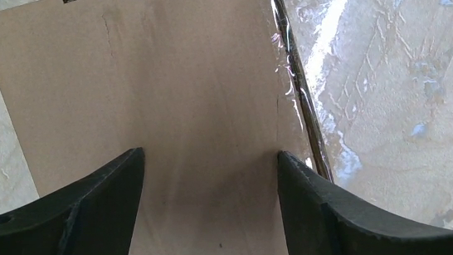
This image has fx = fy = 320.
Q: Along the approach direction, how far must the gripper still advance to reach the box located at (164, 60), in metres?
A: about 0.030 metres
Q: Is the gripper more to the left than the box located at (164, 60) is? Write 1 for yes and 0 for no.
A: 0
